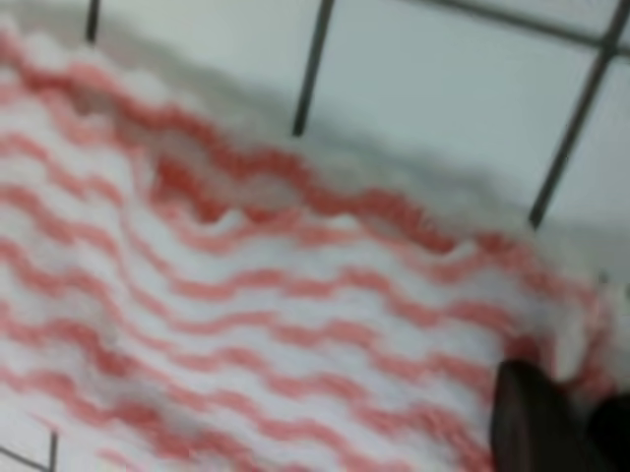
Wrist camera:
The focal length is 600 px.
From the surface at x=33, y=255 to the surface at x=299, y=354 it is 71 mm.
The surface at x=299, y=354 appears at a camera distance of 136 mm.
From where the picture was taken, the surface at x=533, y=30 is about 103 mm away.
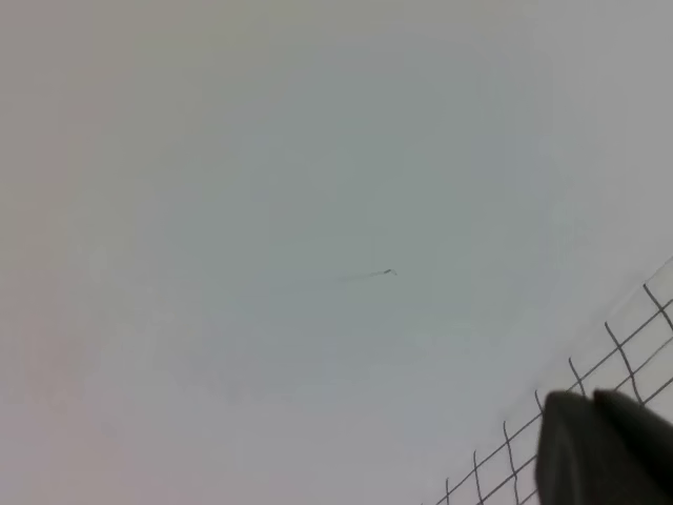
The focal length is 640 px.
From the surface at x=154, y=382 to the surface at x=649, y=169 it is 478 mm.
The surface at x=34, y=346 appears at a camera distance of 591 mm.
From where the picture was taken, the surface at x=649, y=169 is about 527 mm away.
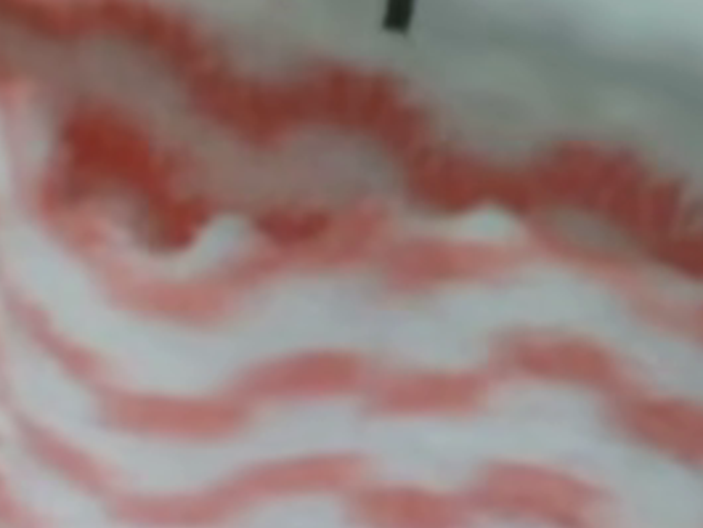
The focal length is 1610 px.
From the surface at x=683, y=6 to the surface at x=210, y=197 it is 47 mm.
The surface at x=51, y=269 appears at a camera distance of 159 mm.
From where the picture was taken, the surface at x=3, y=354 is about 164 mm away.
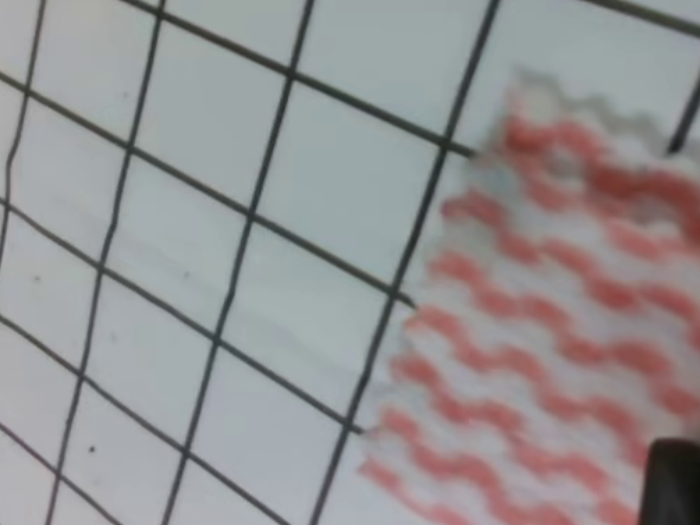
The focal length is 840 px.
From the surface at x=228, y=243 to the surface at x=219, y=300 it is 17 mm.
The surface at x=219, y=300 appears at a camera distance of 242 mm.
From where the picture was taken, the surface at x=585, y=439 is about 188 mm away.
